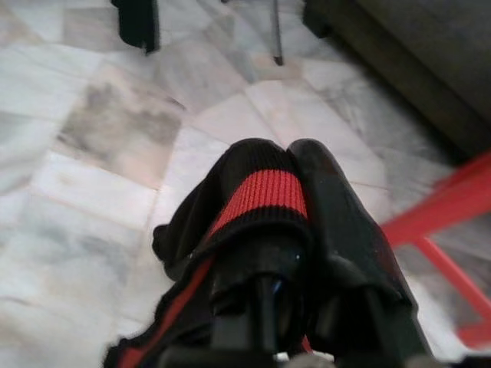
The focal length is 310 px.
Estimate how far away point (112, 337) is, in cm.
61.8
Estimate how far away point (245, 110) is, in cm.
95.6
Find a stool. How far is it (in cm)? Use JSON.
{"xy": [275, 57], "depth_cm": 110.2}
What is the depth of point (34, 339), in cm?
59.9
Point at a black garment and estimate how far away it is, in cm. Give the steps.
Pixel: (135, 34)
Endpoints: (119, 26), (158, 26)
Apparent size = 158 − 119 = 39 px
Actual size ≈ 10.0 cm
Distance = focal length × actual size / apparent size = 310 × 10.0 / 39 = 79.5 cm
